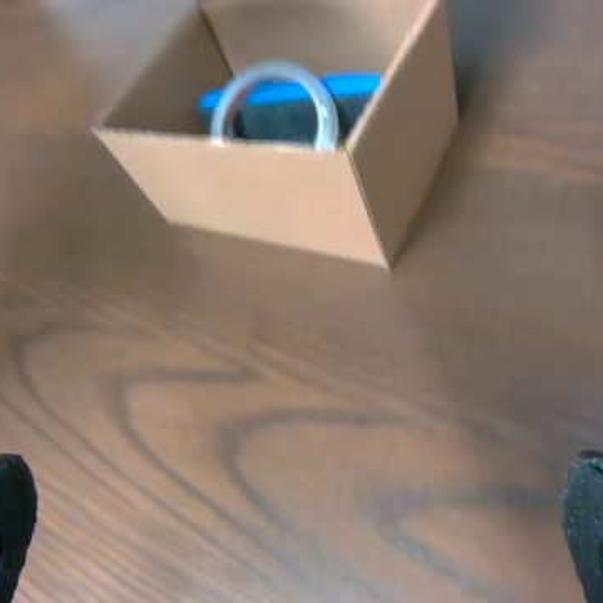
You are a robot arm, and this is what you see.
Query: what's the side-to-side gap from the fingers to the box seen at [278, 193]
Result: Just about 0.011 metres left.
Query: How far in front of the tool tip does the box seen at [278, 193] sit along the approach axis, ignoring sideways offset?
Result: Close to 0.248 metres.
